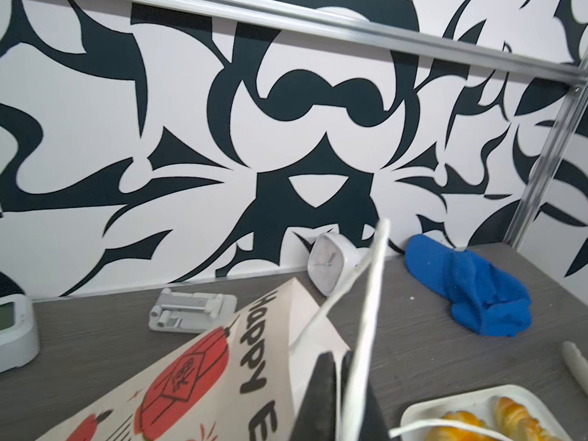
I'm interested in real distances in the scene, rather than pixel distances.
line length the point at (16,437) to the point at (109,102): 352 mm
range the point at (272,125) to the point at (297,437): 475 mm
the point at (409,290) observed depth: 591 mm
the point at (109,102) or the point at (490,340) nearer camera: the point at (109,102)
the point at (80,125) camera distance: 440 mm
